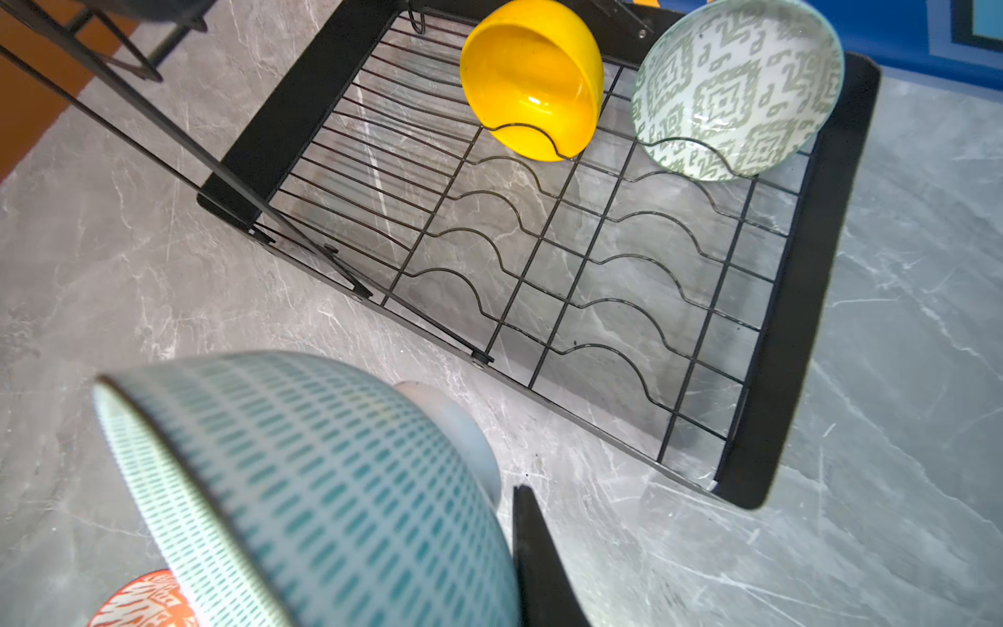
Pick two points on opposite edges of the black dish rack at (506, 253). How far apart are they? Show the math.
Physical span: about 41.2 cm
Edge pixels: (249, 123), (825, 288)
Span in pixels = sqrt((825 - 249)^2 + (288 - 123)^2) = 599 px
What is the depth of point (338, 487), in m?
0.049
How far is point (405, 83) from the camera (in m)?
0.363
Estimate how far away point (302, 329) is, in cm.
30.3
